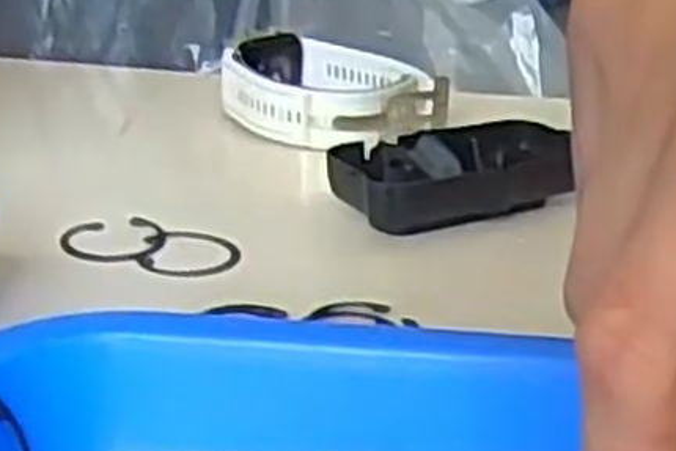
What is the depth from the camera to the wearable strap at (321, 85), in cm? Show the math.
Opposite edges: (220, 69), (445, 123)
Real size across the view ≈ 11.2 cm
Size in the image = √((445 − 220)² + (123 − 69)²) = 231 px
Focal length ≈ 1160 px
Distance from the camera = focal length × real size ÷ size in the image = 1160 × 11.2 ÷ 231 = 56.2 cm
